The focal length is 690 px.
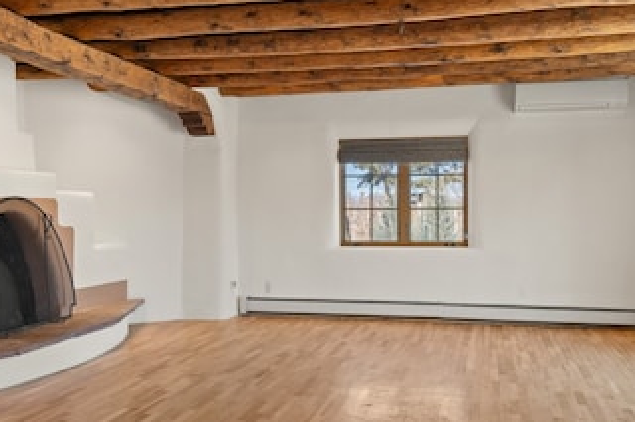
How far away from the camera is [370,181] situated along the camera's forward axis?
7774 mm

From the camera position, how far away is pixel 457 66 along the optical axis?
6.13 metres

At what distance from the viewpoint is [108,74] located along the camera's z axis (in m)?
5.28

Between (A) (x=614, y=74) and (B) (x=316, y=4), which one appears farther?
(A) (x=614, y=74)

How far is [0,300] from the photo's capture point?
5304 mm

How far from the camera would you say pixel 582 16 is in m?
4.65

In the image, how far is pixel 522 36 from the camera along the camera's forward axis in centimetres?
479

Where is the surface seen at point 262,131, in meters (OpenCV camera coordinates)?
(-0.62, -0.91, 7.88)

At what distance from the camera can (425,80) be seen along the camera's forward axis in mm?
6758

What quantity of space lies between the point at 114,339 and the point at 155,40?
2.61 meters

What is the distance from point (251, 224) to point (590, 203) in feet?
12.1

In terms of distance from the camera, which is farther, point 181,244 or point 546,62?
point 181,244

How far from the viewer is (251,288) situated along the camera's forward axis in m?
7.95

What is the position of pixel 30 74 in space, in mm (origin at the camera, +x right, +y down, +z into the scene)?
(-2519, -1204, 6085)

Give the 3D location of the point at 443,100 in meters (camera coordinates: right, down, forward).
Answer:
(1.35, -1.19, 7.33)

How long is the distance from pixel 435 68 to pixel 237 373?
3213 millimetres

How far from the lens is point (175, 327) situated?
7033 mm

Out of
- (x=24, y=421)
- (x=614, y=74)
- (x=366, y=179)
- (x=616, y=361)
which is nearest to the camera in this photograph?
(x=24, y=421)

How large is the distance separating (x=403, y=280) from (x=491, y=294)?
36.6 inches

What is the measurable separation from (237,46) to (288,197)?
2809mm

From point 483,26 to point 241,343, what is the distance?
3409 mm

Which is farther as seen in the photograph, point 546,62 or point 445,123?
point 445,123

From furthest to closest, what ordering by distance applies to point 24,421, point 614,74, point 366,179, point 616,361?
point 366,179
point 614,74
point 616,361
point 24,421
